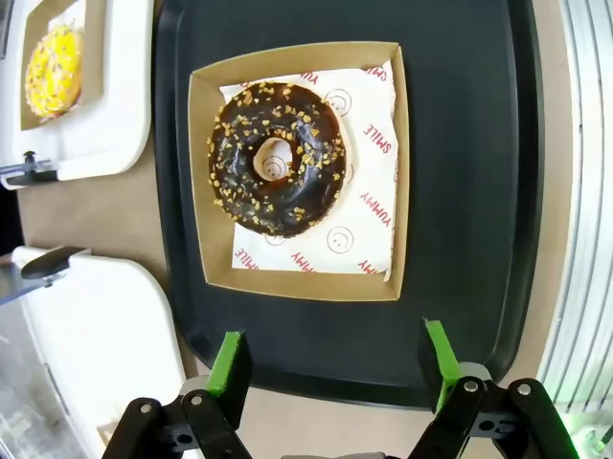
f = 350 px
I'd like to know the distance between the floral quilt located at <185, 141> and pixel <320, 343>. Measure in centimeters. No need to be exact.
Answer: No floral quilt in view
Compute the norm of the vector from pixel <169, 96> to pixel <116, 278>. Measure in centimeters. No need to be exact.
Answer: 17
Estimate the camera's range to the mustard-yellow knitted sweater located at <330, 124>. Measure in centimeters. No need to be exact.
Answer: Not in this picture
Give a pixel on any tray, and its distance along the optical axis in centimeters.
Answer: <479, 171>, 19 cm
